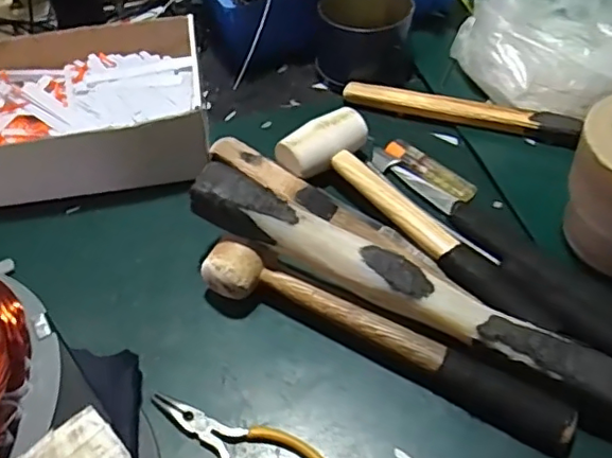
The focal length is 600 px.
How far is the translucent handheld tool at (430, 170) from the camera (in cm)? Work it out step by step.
Opposite edges: (387, 143), (473, 197)
Real size across the line of sight ≈ 9.1 cm
Apparent size = √((473 − 387)² + (197 − 143)²) = 102 px
Distance = focal length × real size / apparent size = 600 × 9.1 / 102 = 53.5 cm
